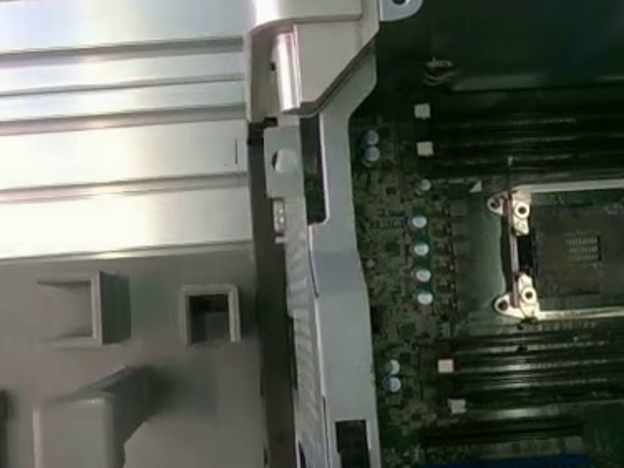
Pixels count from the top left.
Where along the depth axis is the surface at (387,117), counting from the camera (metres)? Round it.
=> ~0.37m
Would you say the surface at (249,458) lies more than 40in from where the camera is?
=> no
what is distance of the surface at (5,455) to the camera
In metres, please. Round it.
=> ~0.34m
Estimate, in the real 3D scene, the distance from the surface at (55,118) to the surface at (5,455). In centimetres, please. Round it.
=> ~19cm
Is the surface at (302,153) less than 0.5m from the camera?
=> yes
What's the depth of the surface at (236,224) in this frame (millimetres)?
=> ~375mm
